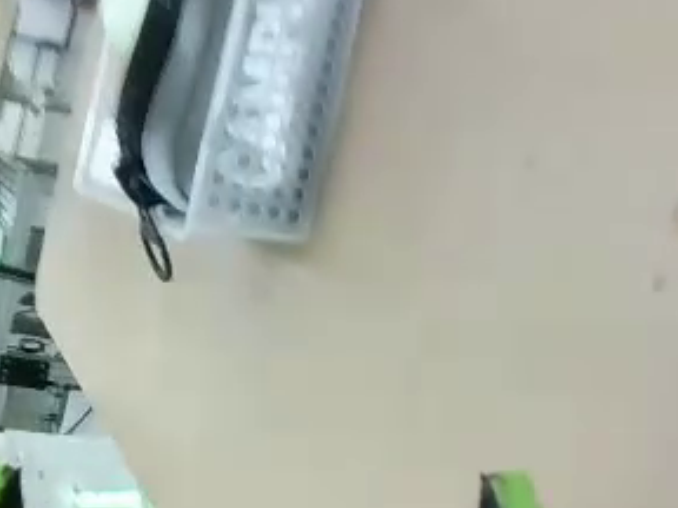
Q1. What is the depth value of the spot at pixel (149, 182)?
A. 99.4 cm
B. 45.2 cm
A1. B

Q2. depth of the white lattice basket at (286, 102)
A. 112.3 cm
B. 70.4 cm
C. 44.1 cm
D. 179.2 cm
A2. C

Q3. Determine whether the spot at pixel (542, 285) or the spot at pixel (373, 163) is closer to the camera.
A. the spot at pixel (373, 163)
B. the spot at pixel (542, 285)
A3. B

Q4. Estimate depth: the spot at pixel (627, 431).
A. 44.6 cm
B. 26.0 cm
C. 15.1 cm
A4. B

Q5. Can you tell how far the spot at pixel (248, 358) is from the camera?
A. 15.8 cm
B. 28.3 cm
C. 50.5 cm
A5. C

